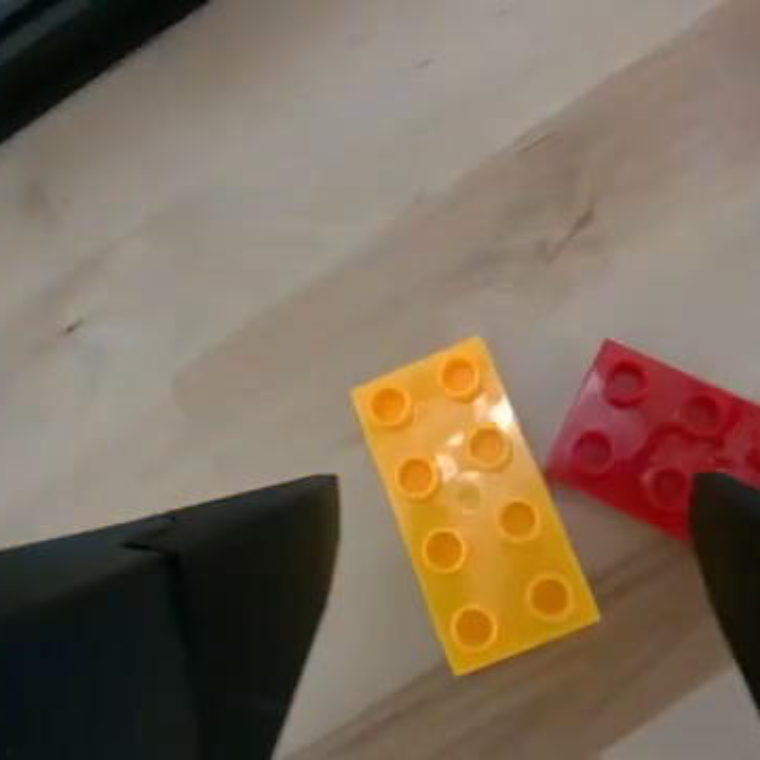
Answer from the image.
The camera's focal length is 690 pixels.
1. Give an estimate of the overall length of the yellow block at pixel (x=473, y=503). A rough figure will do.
7 cm
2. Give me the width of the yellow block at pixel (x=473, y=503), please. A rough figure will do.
3 cm
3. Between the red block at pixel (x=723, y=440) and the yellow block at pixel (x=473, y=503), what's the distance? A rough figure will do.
5 cm
